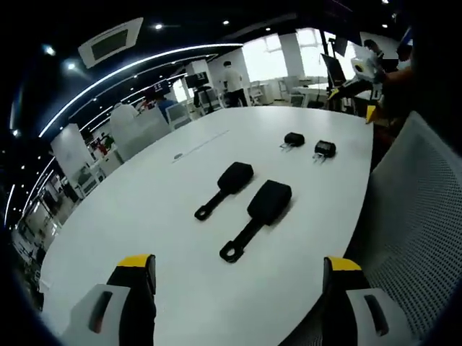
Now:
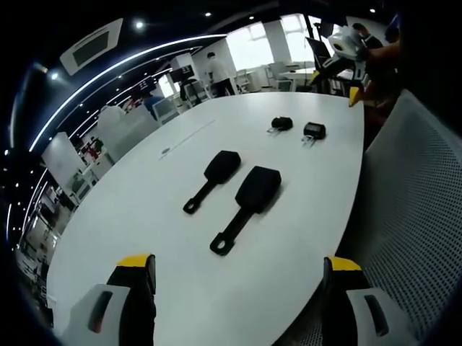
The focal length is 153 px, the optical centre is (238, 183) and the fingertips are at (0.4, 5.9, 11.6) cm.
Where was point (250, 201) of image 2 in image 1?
[261, 213]
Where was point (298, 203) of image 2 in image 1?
[307, 217]
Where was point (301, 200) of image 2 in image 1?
[310, 215]
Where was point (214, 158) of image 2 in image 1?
[228, 168]
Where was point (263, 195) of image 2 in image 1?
[274, 208]
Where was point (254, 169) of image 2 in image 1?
[266, 183]
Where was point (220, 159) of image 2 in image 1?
[233, 170]
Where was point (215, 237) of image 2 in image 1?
[225, 245]
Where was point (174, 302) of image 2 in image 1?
[180, 304]
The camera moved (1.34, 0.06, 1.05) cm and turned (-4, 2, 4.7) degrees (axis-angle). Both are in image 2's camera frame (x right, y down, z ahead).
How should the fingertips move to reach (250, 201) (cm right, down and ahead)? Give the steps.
Match in image 1: (261, 213)
Lens distortion: small
With the camera's turn undone = (261, 213) rotated by (4, -2, -4.7) degrees = (257, 200)
Shift in x = 257 − 250 = 7 px, too small to triangulate
Depth by eye ≈ 22.4 cm
Right of the camera = (x − centre x) × depth ÷ focal length = (250 − 238) × 22.4 ÷ 153 = 1.8 cm
Down from the camera = (y − centre y) × depth ÷ focal length = (201 − 183) × 22.4 ÷ 153 = 2.6 cm
From the fingertips = (right, down, depth) − fingertips = (1.8, 2.6, 22.4) − (0.4, 5.9, 11.6) = (1.4, -3.3, 10.8) cm
Between the fingers? no
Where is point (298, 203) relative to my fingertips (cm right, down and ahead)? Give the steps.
Match in image 1: (307, 217)
Lens distortion: small
With the camera's turn undone = (307, 217) rotated by (4, -2, -4.7) degrees = (302, 200)
Shift in x = 302 − 298 = 4 px, too small to triangulate
Depth by eye ≈ 22.0 cm
Right of the camera ≈ 9.2 cm
Down from the camera ≈ 3.1 cm
From the fingertips = (right, down, depth) − fingertips = (9.2, 3.1, 22.0) − (0.4, 5.9, 11.6) = (8.8, -2.8, 10.4) cm
Between the fingers? no
